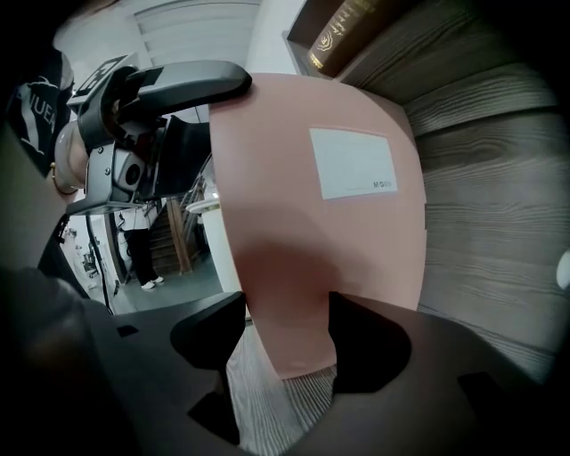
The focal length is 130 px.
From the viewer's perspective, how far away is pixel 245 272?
8.5 centimetres

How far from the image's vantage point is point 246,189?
0.085 meters

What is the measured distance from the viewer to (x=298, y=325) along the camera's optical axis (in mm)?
90

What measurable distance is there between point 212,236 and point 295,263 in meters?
0.788

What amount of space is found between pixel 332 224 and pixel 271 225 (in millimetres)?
44

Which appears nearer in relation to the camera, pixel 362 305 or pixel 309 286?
pixel 362 305

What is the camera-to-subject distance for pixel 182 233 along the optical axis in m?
1.760

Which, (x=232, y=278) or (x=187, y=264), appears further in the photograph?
(x=187, y=264)

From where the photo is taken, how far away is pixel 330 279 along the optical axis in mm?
95

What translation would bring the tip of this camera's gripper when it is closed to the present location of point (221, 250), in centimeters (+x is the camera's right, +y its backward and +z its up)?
(-37.0, -64.3, -8.2)

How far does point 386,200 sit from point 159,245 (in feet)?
8.146

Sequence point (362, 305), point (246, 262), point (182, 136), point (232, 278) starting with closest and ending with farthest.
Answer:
point (362, 305), point (246, 262), point (182, 136), point (232, 278)

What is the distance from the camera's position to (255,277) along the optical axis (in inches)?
3.39

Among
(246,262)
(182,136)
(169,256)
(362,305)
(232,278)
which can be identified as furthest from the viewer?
(169,256)

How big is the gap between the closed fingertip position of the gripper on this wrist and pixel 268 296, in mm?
20

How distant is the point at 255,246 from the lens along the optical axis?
8.5cm

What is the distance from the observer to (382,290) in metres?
0.106

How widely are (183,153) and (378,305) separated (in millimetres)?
204

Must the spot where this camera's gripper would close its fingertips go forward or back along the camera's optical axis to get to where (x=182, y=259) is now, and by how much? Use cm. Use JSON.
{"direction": "forward", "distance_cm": 160.2}

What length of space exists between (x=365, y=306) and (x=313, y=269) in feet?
0.137

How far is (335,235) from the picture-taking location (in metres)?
0.094

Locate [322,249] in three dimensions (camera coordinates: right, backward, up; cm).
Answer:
(2.7, -9.3, -1.6)

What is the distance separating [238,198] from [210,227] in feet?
2.504

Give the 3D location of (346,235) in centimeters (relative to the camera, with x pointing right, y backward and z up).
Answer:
(4.6, -9.5, -0.6)

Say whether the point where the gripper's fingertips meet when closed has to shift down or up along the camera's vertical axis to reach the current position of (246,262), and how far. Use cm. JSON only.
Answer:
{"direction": "up", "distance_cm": 3.1}

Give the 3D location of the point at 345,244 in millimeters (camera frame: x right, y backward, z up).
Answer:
(45, -95, -12)
